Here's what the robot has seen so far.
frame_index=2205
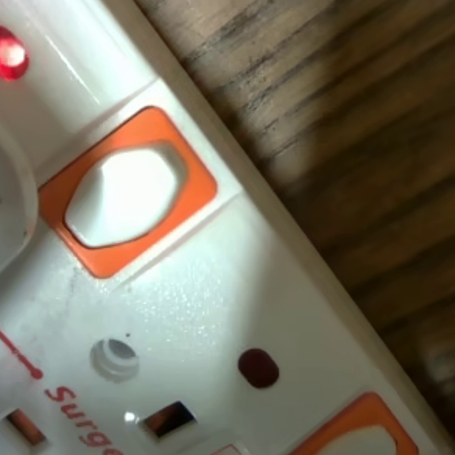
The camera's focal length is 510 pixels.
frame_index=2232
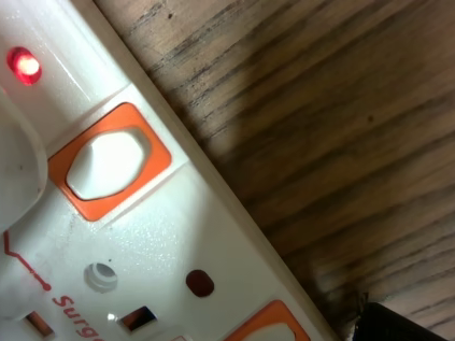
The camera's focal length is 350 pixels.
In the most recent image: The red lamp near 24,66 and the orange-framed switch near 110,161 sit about 2.3 cm from each other.
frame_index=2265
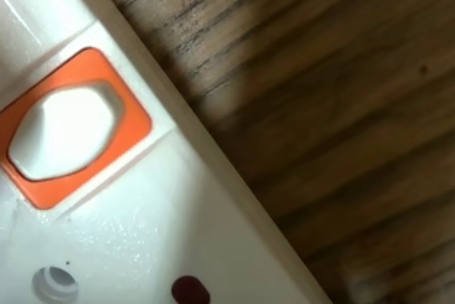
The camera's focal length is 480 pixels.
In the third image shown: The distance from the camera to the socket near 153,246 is 7.4 cm.
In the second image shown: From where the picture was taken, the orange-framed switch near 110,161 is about 6.9 cm away.
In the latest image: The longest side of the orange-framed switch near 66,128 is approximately 2.2 cm.
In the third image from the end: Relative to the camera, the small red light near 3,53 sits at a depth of 6.4 cm.
